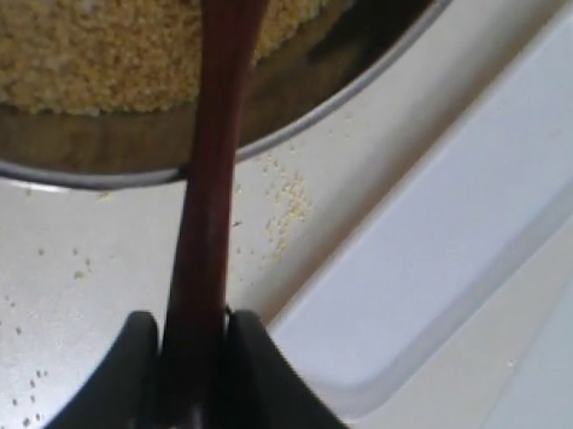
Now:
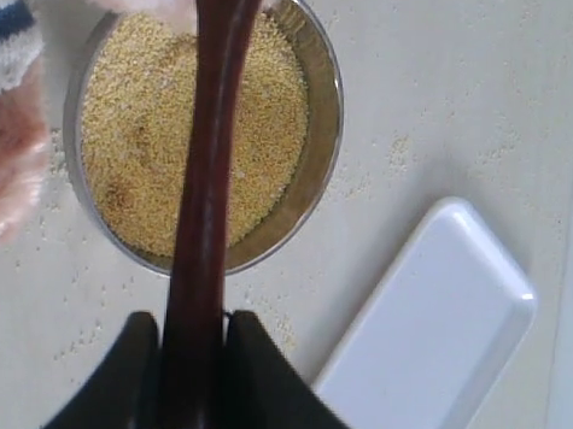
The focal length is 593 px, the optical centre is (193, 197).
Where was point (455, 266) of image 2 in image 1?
[557, 98]
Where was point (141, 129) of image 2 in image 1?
out of view
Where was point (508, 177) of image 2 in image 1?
out of view
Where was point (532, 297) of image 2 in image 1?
out of view
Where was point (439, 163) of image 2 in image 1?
out of view
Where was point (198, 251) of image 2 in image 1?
moved
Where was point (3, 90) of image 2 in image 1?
out of view
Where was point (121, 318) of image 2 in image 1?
out of view
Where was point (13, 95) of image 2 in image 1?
out of view
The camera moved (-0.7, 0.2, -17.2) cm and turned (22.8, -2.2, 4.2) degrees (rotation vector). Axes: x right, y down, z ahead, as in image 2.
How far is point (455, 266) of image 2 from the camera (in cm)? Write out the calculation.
Match in image 1: (557, 98)
Lens distortion: small
With the camera's turn undone = (557, 98) rotated by (-22.8, 2.2, -4.2) degrees = (591, 309)
Shift in x = 591 - 455 = 136 px
Pixels from centre = 591 - 193 = 398 px
Depth = (focal length × move right - pixels from centre × move ahead) / shift = (593 × (-0.7) - 398 × (-17.2)) / 136 = (-415.1 - (-6845.6)) / 136 = 6430.5 / 136 = 47.3 cm
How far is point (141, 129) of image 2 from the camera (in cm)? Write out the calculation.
Match in image 1: out of view, so can't triangulate
Depth ≈ 26.6 cm
